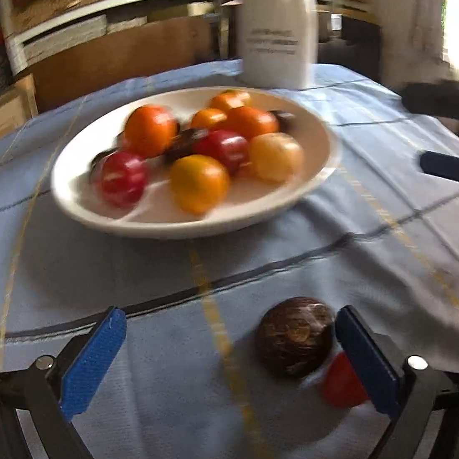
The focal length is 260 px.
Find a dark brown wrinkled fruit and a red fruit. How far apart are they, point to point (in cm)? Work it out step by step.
Dark brown wrinkled fruit: pixel (295, 332), depth ≈ 10.9 cm
Red fruit: pixel (225, 146), depth ≈ 17.8 cm
Gap in the image plane ≈ 11.4 cm
Depth gap = 17.8 - 10.9 = 6.9 cm
Distance = √(gap in the image plane² + depth gap²) = √(11.4² + 6.9²) = 13.3 cm
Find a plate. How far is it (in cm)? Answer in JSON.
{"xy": [160, 212], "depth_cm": 17.9}
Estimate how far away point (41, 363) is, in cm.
6.1
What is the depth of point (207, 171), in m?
0.156
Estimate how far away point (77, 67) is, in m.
0.780
